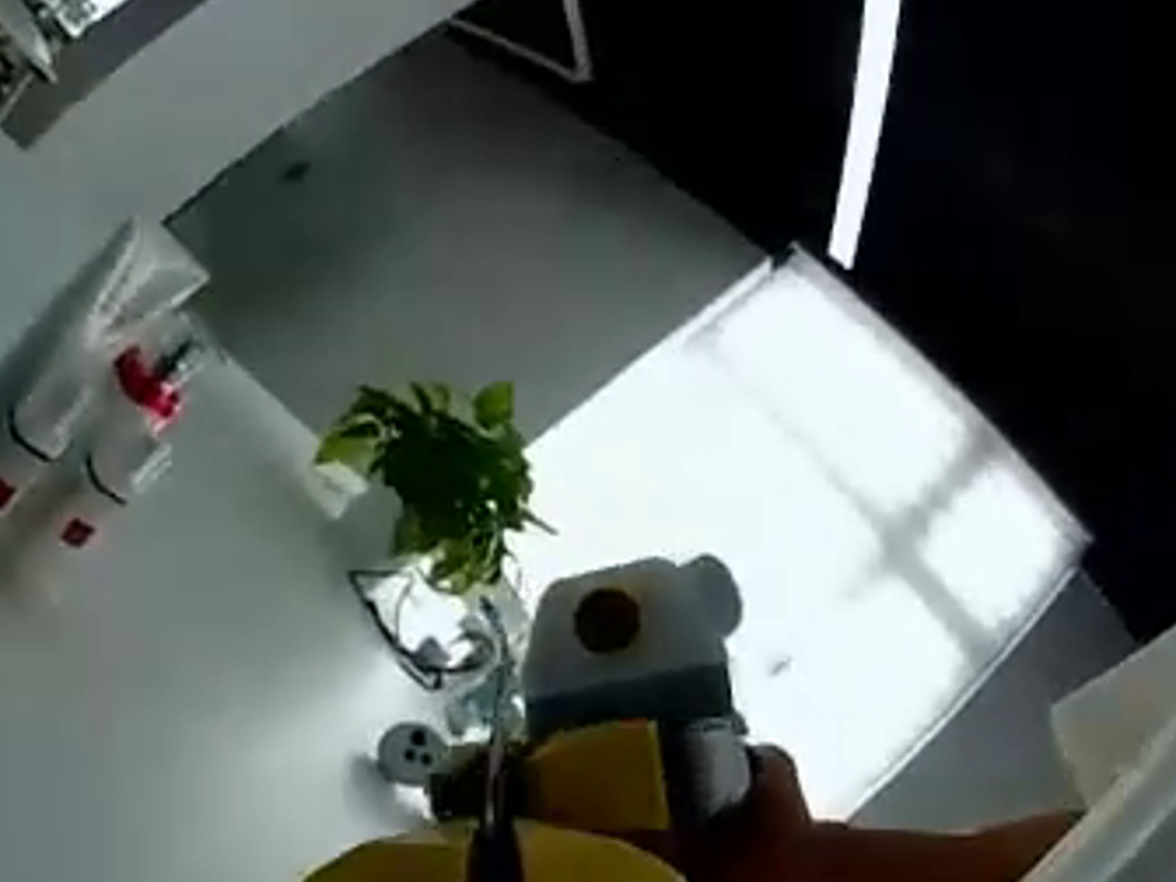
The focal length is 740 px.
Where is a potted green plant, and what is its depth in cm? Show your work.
Position in the image: (446, 453)
Edge pixels: (387, 392), (507, 538)
Size in pixels = √((507 − 387)² + (538 − 392)²) = 189 px
Actual size ≈ 30.6 cm
Distance from the camera = focal length × actual size / size in pixels = 740 × 30.6 / 189 = 119.8 cm
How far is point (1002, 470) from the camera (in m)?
2.319
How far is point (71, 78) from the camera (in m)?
2.089
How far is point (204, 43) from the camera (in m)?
2.171
